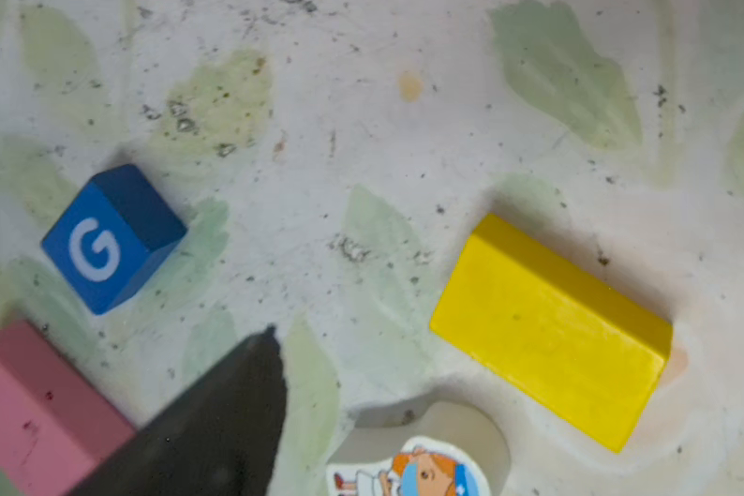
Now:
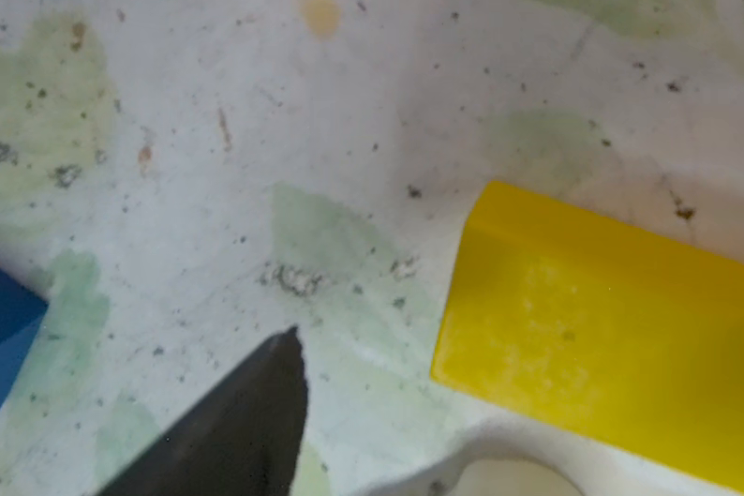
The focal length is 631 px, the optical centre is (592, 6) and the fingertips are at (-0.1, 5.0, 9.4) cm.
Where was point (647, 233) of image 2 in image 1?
[578, 268]
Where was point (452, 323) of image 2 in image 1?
[445, 299]
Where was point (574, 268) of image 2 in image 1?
[529, 279]
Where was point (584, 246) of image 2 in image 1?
[536, 264]
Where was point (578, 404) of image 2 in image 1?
[515, 364]
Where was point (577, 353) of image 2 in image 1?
[520, 330]
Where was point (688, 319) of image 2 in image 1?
[591, 327]
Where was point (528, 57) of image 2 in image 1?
[526, 141]
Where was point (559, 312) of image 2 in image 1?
[514, 302]
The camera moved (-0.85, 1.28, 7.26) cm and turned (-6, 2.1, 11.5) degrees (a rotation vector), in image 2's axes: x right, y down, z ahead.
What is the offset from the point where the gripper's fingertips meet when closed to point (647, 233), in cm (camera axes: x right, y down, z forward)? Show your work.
Match in image 1: (578, 268)
Lens distortion: small, but non-square pixels can throw off triangulation
Depth by eye ≈ 11.1 cm
Right of the camera ≈ 1.0 cm
Down from the camera ≈ 3.7 cm
From the fingertips = (right, down, depth) - fingertips = (1.0, 3.7, 11.1) - (-0.1, 5.0, 9.4) = (1.1, -1.3, 1.7) cm
Would closing now pinch that exact spot? no
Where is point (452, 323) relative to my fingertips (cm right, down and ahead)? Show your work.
Match in image 1: (445, 299)
Lens distortion: small, but non-square pixels can throw off triangulation
Depth by eye ≈ 10.5 cm
Right of the camera ≈ -2.3 cm
Down from the camera ≈ 4.9 cm
From the fingertips = (right, down, depth) - fingertips = (-2.3, 4.9, 10.5) - (-0.1, 5.0, 9.4) = (-2.2, -0.1, 1.1) cm
Would closing now pinch that exact spot? maybe
